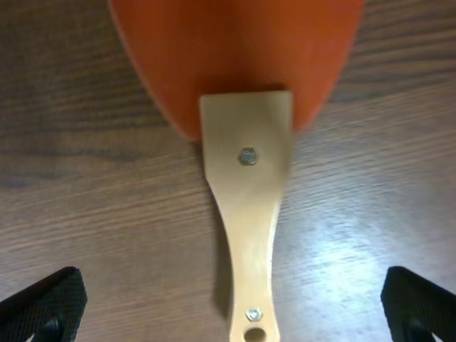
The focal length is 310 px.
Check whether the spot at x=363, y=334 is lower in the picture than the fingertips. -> Yes.
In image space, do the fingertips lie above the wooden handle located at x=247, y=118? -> No.
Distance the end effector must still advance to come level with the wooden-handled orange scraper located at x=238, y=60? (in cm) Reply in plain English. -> The wooden-handled orange scraper located at x=238, y=60 lies ahead of the gripper tips, along the gripper axis, by 5.1 centimetres.
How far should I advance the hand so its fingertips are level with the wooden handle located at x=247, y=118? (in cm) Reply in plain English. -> The axial distance from the jaws to the wooden handle located at x=247, y=118 is 4.3 centimetres.
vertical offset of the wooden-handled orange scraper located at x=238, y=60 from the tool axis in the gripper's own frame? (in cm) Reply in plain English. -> The up/down offset of the wooden-handled orange scraper located at x=238, y=60 from the tool axis, in gripper coordinates, is 6.0 centimetres up.
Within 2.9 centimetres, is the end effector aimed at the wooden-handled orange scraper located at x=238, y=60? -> no
